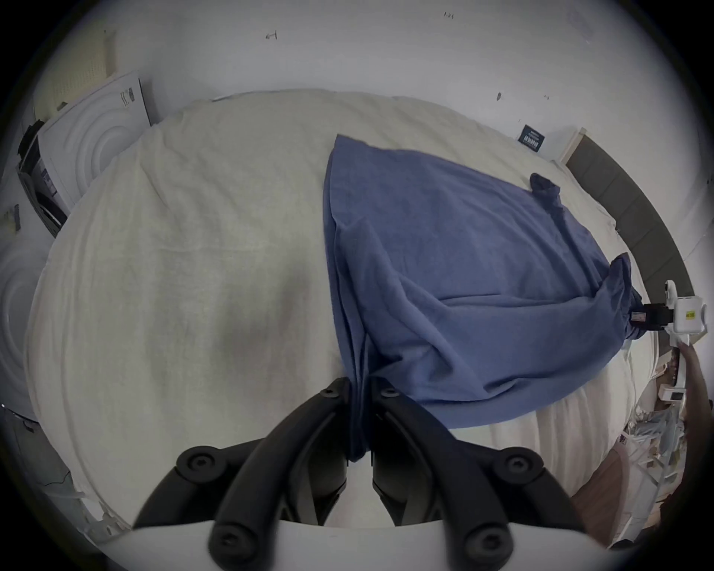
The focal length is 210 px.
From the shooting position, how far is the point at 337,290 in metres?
0.162

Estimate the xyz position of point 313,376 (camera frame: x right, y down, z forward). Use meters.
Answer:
(-0.030, 0.061, 0.134)

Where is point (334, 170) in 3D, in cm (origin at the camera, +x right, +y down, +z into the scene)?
(-2.8, -14.2, 23.3)

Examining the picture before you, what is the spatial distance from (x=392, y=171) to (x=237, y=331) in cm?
25.1

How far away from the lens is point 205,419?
10.5 cm

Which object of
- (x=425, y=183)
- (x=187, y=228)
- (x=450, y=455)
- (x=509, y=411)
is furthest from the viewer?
(x=425, y=183)

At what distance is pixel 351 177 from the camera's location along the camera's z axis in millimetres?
229

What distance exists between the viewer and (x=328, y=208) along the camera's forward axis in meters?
0.202

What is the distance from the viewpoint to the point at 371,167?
9.69 inches

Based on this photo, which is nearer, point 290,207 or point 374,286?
point 374,286

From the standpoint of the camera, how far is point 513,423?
0.128m

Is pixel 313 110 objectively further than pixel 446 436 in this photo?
Yes

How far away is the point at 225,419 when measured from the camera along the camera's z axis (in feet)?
0.358

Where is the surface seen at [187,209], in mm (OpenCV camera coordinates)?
(-198, -90, 184)

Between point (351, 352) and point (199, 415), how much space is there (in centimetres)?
12.5

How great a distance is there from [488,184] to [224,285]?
1.238ft

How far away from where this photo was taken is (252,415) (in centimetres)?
11.5

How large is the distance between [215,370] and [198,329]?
0.036 metres

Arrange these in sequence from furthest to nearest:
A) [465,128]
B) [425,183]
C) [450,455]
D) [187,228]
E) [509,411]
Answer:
[465,128] > [425,183] > [187,228] > [509,411] > [450,455]

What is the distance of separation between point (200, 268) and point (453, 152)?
1.466ft

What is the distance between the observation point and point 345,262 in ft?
0.563

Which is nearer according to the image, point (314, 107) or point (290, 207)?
point (290, 207)

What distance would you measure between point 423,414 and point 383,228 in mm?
165
